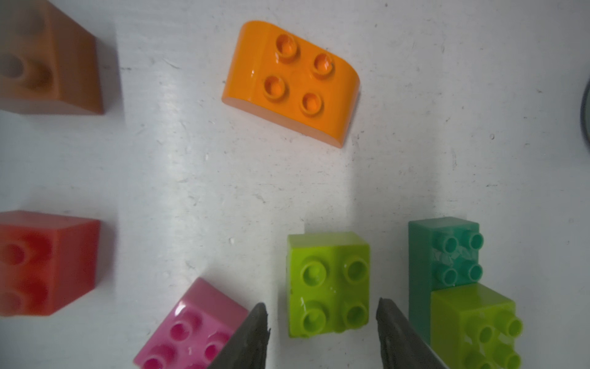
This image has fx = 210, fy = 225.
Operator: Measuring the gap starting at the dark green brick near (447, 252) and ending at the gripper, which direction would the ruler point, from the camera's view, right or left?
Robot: Left
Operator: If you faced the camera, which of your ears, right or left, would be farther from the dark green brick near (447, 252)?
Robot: Right
